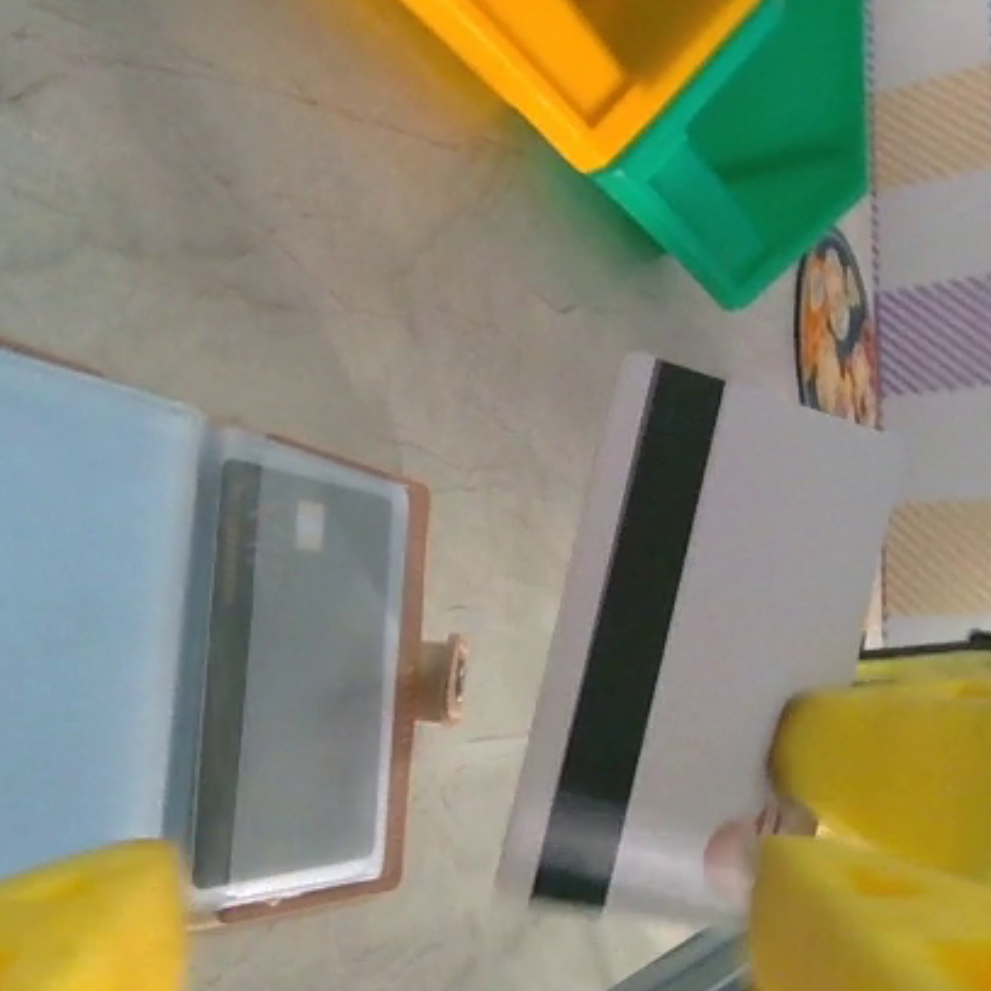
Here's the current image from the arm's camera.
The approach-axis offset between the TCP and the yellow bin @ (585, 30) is 0.216 m.
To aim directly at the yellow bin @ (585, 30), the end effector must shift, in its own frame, up.
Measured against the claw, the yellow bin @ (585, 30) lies right.
